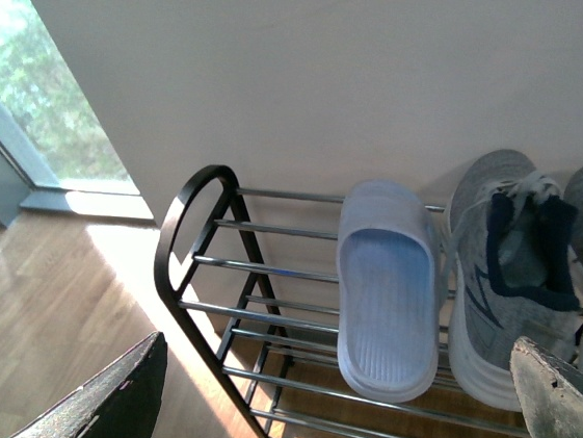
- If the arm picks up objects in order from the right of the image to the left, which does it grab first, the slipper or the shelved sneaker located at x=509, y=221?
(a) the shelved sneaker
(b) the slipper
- (a) the shelved sneaker
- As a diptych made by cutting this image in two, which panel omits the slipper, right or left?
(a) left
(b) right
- (a) left
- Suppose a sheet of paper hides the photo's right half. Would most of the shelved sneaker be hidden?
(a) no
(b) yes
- (b) yes
